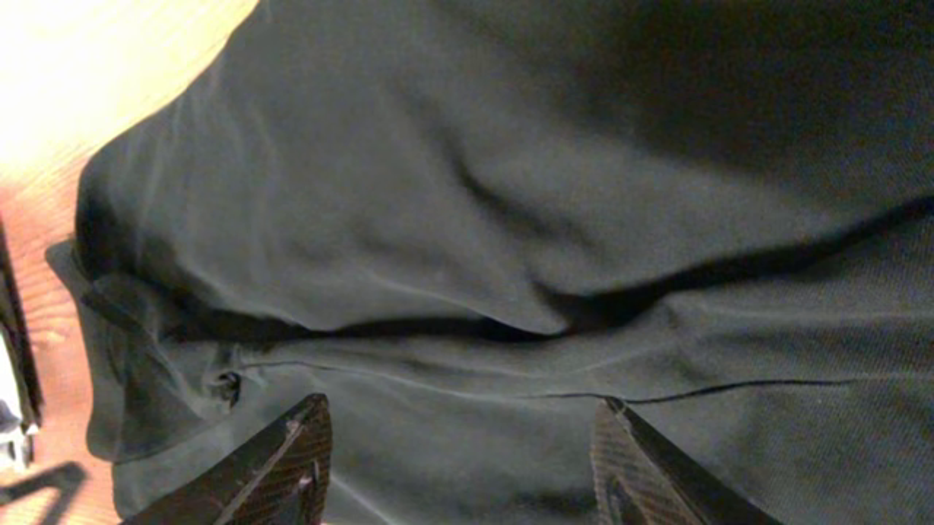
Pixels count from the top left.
Input: How far away from the fingertips is the dark fabric seen at (475, 213) in centimetres?
Output: 11.2
